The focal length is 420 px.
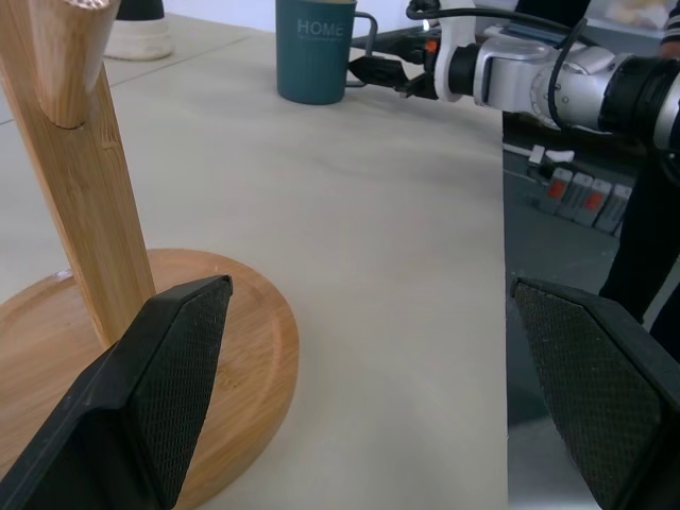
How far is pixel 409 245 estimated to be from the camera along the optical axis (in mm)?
266

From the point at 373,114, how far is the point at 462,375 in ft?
1.08

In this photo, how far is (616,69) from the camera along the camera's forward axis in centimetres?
33.2

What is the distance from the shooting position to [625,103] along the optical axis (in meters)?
0.33

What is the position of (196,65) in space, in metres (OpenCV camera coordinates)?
(-0.181, -0.241, 0.523)

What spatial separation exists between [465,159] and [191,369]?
0.35m

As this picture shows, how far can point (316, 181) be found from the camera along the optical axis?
31.7 cm

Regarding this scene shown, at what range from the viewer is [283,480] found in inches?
5.69

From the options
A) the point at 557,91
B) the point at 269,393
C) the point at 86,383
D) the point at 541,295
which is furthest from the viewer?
the point at 557,91

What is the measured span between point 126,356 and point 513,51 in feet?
1.38

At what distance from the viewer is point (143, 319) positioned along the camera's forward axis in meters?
0.07

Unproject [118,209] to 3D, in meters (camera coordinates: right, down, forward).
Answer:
(-0.063, -0.013, 0.120)

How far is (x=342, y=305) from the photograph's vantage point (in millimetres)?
215

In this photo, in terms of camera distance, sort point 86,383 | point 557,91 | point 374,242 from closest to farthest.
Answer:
point 86,383
point 374,242
point 557,91

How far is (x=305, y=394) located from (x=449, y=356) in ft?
0.23

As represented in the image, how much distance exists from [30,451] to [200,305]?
36 millimetres

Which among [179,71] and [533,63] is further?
[179,71]

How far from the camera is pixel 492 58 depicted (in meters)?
0.39

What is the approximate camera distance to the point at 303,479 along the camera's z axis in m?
0.15

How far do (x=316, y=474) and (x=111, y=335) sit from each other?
3.38 inches

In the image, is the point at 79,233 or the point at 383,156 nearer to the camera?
the point at 79,233

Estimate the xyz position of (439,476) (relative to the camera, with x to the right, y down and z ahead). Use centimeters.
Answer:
(3.6, 8.0, 15.1)

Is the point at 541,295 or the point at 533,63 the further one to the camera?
the point at 533,63
